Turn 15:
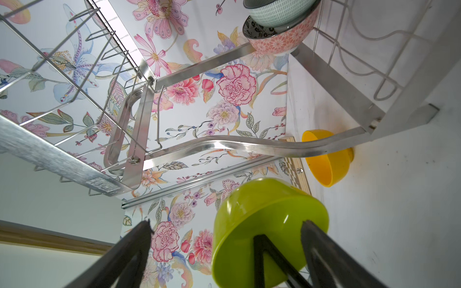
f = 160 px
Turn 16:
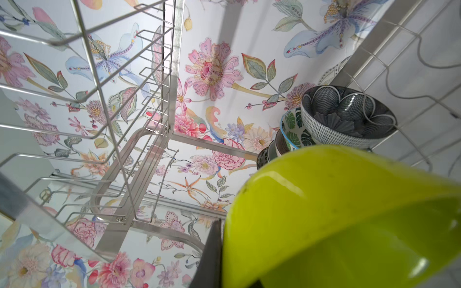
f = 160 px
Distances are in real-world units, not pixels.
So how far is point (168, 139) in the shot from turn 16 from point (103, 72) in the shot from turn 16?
Roughly 29.1 cm.
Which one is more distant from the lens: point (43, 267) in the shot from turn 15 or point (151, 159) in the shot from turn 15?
My answer is point (43, 267) in the shot from turn 15.
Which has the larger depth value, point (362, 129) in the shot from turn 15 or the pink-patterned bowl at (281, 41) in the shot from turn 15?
My answer is the pink-patterned bowl at (281, 41) in the shot from turn 15.
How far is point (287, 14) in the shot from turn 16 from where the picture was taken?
The depth is 33.0 cm.
